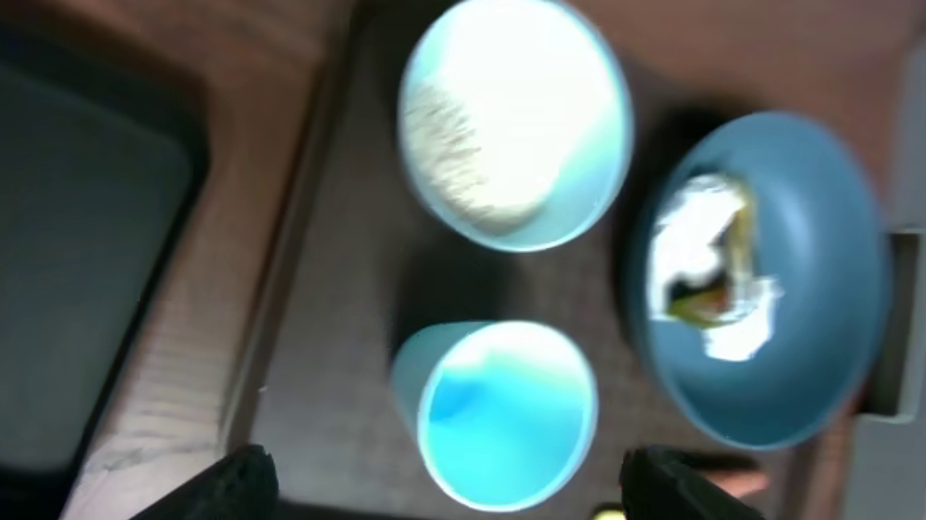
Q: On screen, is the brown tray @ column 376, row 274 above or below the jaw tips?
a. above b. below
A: a. above
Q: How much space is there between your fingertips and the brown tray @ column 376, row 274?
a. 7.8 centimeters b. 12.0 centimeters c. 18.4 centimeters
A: c. 18.4 centimeters
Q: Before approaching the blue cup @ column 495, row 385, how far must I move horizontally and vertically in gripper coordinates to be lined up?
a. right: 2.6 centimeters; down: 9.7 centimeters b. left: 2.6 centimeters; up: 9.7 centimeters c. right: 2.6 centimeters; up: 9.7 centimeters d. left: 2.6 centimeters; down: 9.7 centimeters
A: a. right: 2.6 centimeters; down: 9.7 centimeters
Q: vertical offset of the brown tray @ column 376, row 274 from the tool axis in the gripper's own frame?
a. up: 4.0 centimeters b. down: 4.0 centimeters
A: b. down: 4.0 centimeters
